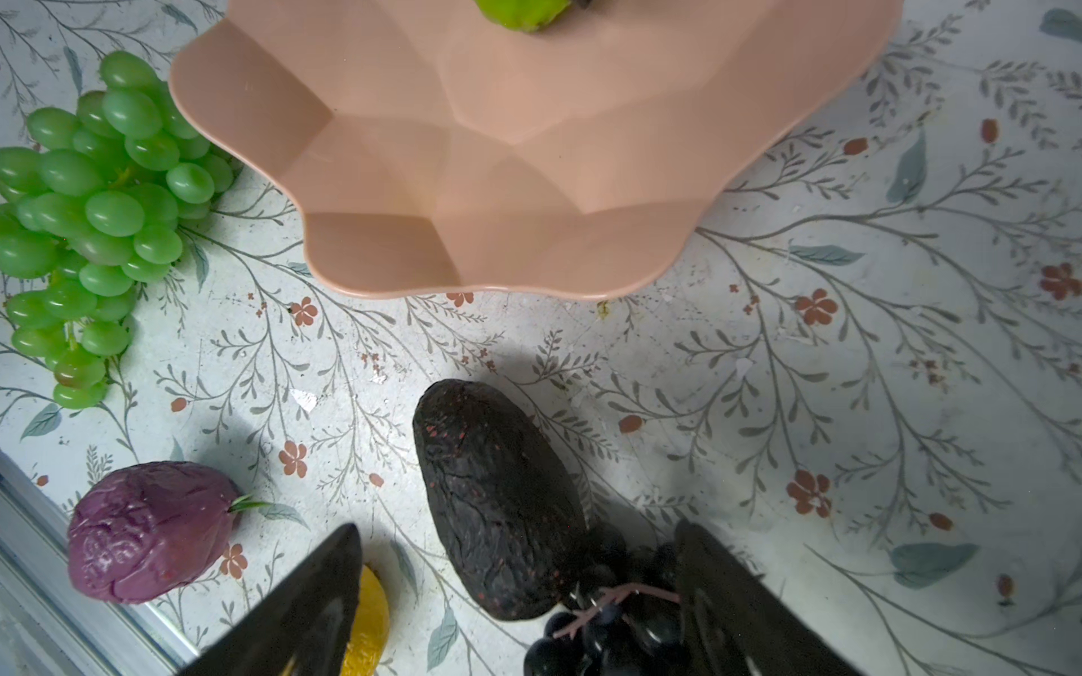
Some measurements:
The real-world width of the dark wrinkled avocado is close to 5.3 cm.
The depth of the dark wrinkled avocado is 13.5 cm.
